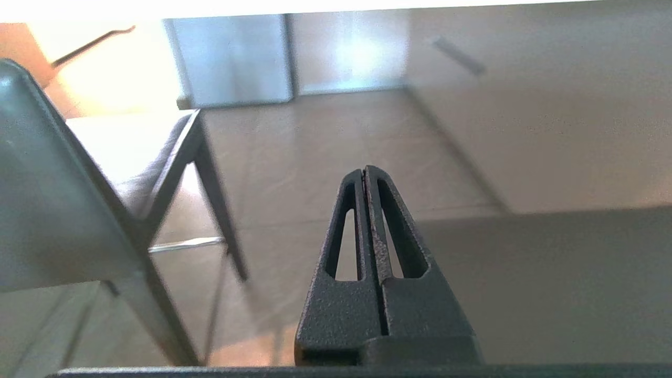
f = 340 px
Which sits further from the lens, the surface at column 81, row 169 or the surface at column 268, row 360? -> surface at column 268, row 360
Find the distance between the surface at column 354, row 122 and the camera. (Unit: cm) -> 192.9
How far off is the surface at column 605, row 164 from whoever took this picture? (Unit: cm) -> 76.8
For this image, determine the depth of the surface at column 645, row 297. (Unit: cm) -> 33.3
Say which is more distant from the camera: the surface at column 21, row 139 or the surface at column 98, row 288. -> surface at column 98, row 288
how far apart the surface at column 98, row 288 and the surface at column 605, row 164
(Unit: cm) -> 145.1
